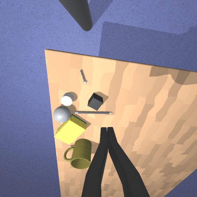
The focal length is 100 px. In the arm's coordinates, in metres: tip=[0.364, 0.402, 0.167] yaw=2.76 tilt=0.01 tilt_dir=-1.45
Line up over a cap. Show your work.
Cap: at (67, 99)
Spot straight below the gripper: (101, 84)
Offset right in the image ≈ -0.110 m
Offset up in the image ≈ -0.039 m
Image right, in the arm's axes = (cos(yaw), sin(yaw)) = (cos(2.76), sin(2.76)) = (-0.928, 0.372)
Image up, in the arm's axes = (-sin(yaw), cos(yaw)) = (-0.372, -0.928)
Move = offset right × image right + offset up × image up = -0.110 × (-0.928, 0.372) + (-0.039) × (-0.372, -0.928) = (0.117, -0.005) m
Target = tip + move = (0.364, 0.402) + (0.117, -0.005) = (0.481, 0.397) m
Length of the move = √(0.117² + (-0.005)²) = 0.117 m
Lined up before moving (within 0.02 m)? 0.117 ≥ 0.02, so no
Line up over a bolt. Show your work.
Bolt: at (83, 76)
Spot straight below the gripper: (101, 84)
Offset right in the image ≈ -0.056 m
Offset up in the image ≈ 0.027 m
Image right, in the arm's axes = (cos(yaw), sin(yaw)) = (cos(2.76), sin(2.76)) = (-0.928, 0.372)
Image up, in the arm's axes = (-sin(yaw), cos(yaw)) = (-0.372, -0.928)
Move = offset right × image right + offset up × image up = -0.056 × (-0.928, 0.372) + 0.027 × (-0.372, -0.928) = (0.042, -0.046) m
Target = tip + move = (0.364, 0.402) + (0.042, -0.046) = (0.406, 0.356) m
Length of the move = √(0.042² + (-0.046)²) = 0.062 m
Lined up before moving (within 0.02 m)? 0.062 ≥ 0.02, so no
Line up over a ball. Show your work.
Ball: at (62, 114)
Spot straight below the gripper: (101, 84)
Offset right in the image ≈ -0.129 m
Offset up in the image ≈ -0.080 m
Image right, in the arm's axes = (cos(yaw), sin(yaw)) = (cos(2.76), sin(2.76)) = (-0.928, 0.372)
Image up, in the arm's axes = (-sin(yaw), cos(yaw)) = (-0.372, -0.928)
Move = offset right × image right + offset up × image up = -0.129 × (-0.928, 0.372) + (-0.080) × (-0.372, -0.928) = (0.149, 0.026) m
Target = tip + move = (0.364, 0.402) + (0.149, 0.026) = (0.513, 0.428) m
Length of the move = √(0.149² + 0.026²) = 0.151 m
Lined up before moving (within 0.02 m)? 0.151 ≥ 0.02, so no
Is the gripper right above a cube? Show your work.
Cube: at (95, 101)
Spot straight below the gripper: (101, 84)
Offset right in the image ≈ -0.021 m
Offset up in the image ≈ -0.045 m
Image right, in the arm's axes = (cos(yaw), sin(yaw)) = (cos(2.76), sin(2.76)) = (-0.928, 0.372)
Image up, in the arm's axes = (-sin(yaw), cos(yaw)) = (-0.372, -0.928)
Move = offset right × image right + offset up × image up = -0.021 × (-0.928, 0.372) + (-0.045) × (-0.372, -0.928) = (0.036, 0.034) m
Target = tip + move = (0.364, 0.402) + (0.036, 0.034) = (0.400, 0.436) m
Length of the move = √(0.036² + 0.034²) = 0.050 m
Lined up (within 0.02 m)? 0.050 ≥ 0.02, so no
